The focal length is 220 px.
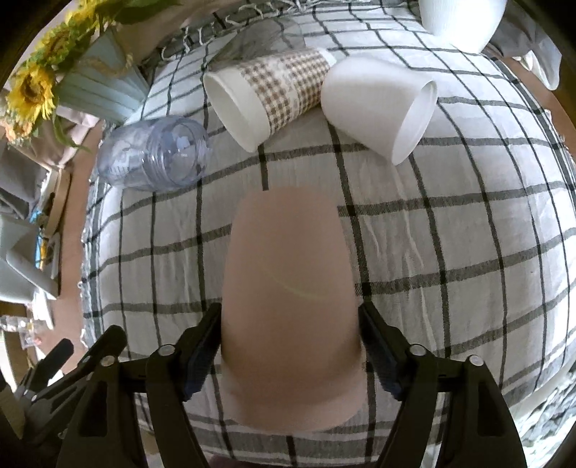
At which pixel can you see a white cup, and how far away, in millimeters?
(378, 104), 96 millimeters

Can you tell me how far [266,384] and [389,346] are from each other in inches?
1.88

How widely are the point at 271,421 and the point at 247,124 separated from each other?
154 mm

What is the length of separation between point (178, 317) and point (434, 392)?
0.182m

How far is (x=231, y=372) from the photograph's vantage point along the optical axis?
7.9 centimetres

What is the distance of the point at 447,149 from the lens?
0.440 ft

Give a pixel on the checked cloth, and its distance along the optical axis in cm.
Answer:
(450, 223), 12.7 cm

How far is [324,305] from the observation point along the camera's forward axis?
0.078 metres

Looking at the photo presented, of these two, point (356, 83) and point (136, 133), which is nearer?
point (356, 83)

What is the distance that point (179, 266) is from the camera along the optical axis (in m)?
0.171

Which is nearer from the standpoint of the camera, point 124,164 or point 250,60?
point 250,60

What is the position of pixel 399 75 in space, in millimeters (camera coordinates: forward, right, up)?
(86, 61, 97)

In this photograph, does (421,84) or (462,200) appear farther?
(462,200)

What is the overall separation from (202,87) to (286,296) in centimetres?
28.4

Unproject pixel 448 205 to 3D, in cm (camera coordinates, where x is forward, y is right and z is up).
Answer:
(12.9, 11.4, 3.1)

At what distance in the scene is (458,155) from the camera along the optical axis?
0.430 feet

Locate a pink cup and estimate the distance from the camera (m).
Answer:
(288,288), 0.080 m

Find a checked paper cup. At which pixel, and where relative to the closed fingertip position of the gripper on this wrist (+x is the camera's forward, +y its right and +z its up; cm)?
(266,97), offset (-1.5, -1.6, 13.0)

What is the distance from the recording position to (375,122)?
0.341ft

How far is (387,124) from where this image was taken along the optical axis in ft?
0.324

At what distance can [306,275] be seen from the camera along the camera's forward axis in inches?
3.21

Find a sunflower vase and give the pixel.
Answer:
(93, 90)
